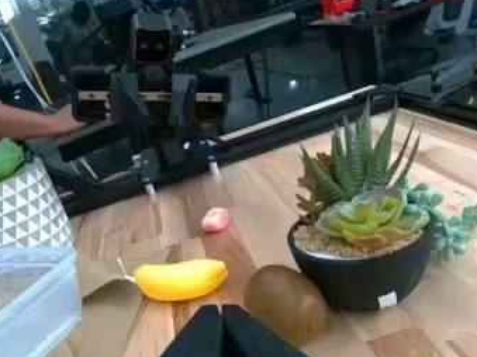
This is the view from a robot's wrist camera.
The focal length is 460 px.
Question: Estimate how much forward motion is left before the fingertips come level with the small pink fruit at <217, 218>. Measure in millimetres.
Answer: Roughly 410 mm.

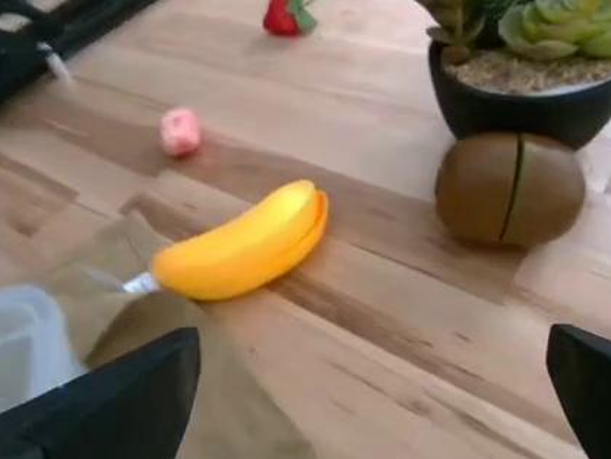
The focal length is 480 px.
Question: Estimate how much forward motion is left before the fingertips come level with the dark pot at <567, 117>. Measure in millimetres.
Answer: Roughly 127 mm.

